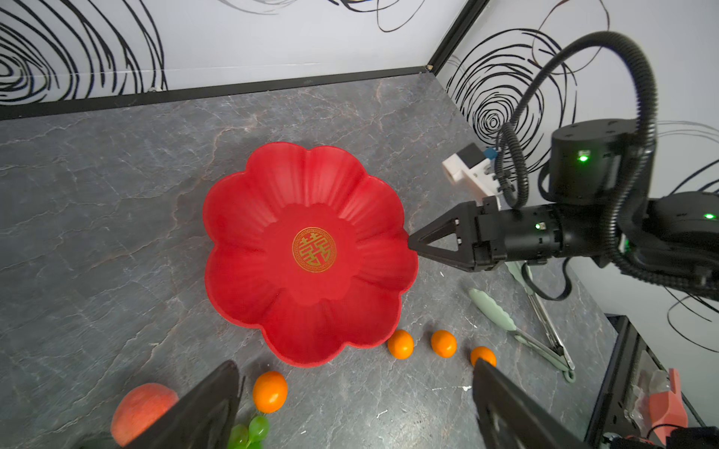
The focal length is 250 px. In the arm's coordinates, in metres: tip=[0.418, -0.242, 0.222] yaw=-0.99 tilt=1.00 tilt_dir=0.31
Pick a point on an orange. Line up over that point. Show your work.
Orange: pixel (270, 385)
Going straight down, the gripper lands at: (278, 370)
Offset right in the picture ≈ -0.009 m
Offset up in the picture ≈ -0.012 m
Picture right, in the arm's axes = (cos(yaw), sin(yaw)) = (cos(-0.99), sin(-0.99)) = (0.549, -0.836)
Picture up, in the arm's axes = (-sin(yaw), cos(yaw)) = (0.836, 0.549)
Move = offset right · picture right + offset up · picture up = -0.009 · (0.549, -0.836) + (-0.012) · (0.836, 0.549) = (-0.015, 0.001) m
New position = tip + move = (0.418, -0.242) + (-0.015, 0.001) = (0.403, -0.241) m
Distance to move = √((-0.015)² + 0.001²) = 0.015 m
Already lined up (within 0.02 m)? 0.015 < 0.02, so yes
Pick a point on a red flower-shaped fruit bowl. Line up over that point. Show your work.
Red flower-shaped fruit bowl: pixel (311, 272)
Going straight down, the gripper lands at: (278, 370)
Offset right in the picture ≈ 0.027 m
Offset up in the picture ≈ 0.103 m
Picture right, in the arm's axes = (cos(yaw), sin(yaw)) = (cos(-0.99), sin(-0.99)) = (0.549, -0.836)
Picture up, in the arm's axes = (-sin(yaw), cos(yaw)) = (0.836, 0.549)
Move = offset right · picture right + offset up · picture up = 0.027 · (0.549, -0.836) + 0.103 · (0.836, 0.549) = (0.101, 0.034) m
New position = tip + move = (0.418, -0.242) + (0.101, 0.034) = (0.519, -0.208) m
Distance to move = √(0.101² + 0.034²) = 0.107 m
Already lined up (within 0.02 m)? 0.107 ≥ 0.02, so no
